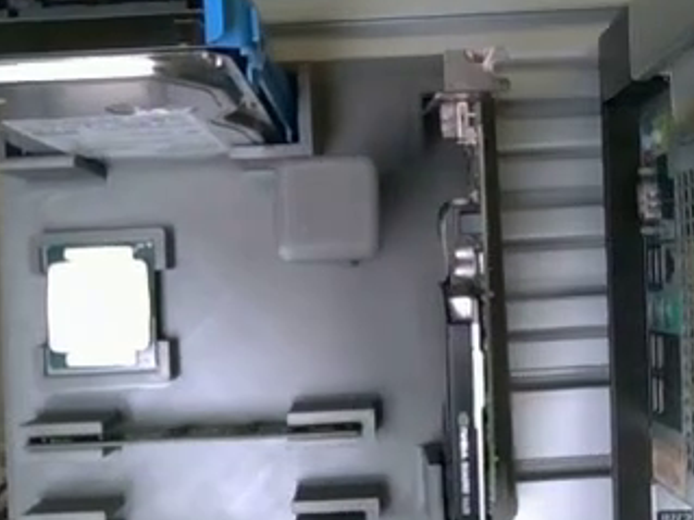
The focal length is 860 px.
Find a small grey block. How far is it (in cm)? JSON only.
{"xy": [323, 212], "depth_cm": 23.2}
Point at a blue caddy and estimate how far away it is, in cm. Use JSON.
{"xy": [46, 66], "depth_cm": 22.7}
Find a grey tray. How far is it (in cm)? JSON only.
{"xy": [212, 457], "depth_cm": 36.9}
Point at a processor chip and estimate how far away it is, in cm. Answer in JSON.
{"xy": [103, 305], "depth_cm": 35.7}
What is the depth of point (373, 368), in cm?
37.2
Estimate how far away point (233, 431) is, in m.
0.358
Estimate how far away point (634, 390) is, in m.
0.360
